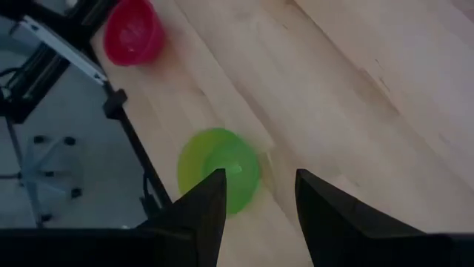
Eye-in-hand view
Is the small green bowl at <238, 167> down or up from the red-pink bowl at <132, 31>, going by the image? Down
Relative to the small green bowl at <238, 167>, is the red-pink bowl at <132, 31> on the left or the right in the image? Left
